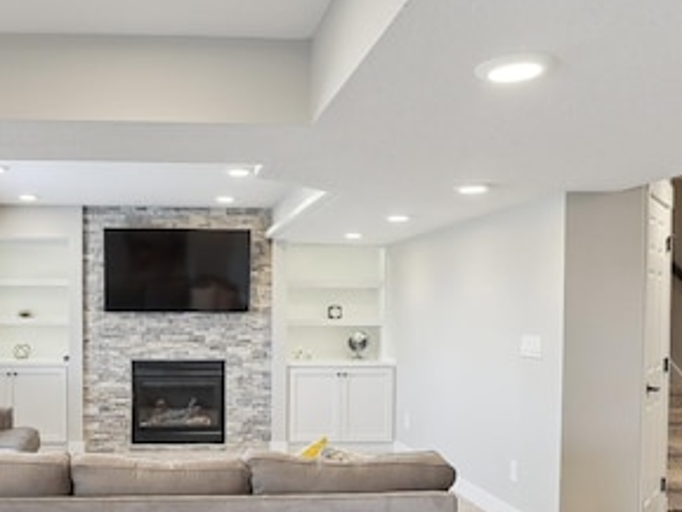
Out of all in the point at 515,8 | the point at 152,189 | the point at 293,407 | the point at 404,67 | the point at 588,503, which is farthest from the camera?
the point at 293,407

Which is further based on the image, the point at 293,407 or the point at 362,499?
the point at 293,407

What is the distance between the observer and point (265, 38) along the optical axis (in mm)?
2490

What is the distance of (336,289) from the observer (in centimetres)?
709

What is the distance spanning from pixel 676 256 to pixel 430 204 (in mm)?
2699

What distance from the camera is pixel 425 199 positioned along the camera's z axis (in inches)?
169

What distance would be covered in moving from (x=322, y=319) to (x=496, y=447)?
2.70 metres

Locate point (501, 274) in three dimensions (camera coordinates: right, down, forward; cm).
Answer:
(103, 16, 485)

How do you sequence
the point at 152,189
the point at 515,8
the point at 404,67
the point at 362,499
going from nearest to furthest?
the point at 515,8 → the point at 404,67 → the point at 362,499 → the point at 152,189

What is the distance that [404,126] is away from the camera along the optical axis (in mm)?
2627

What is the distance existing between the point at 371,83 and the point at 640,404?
9.77ft

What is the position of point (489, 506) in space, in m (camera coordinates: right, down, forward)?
(1.01, 1.79, 4.76)

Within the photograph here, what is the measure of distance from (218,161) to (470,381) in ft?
9.80

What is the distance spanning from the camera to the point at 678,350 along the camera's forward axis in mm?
6087

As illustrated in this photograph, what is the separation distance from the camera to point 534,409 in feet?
14.2

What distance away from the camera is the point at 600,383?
4.15 m

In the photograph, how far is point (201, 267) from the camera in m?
6.26

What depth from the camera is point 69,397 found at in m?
5.81

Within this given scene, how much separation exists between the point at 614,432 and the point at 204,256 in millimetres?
3745

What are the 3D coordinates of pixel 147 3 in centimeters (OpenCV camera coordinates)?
(-64, -81, 212)

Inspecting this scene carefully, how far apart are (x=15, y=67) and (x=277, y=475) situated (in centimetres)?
179

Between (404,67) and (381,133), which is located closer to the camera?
(404,67)

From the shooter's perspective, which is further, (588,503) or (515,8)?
(588,503)
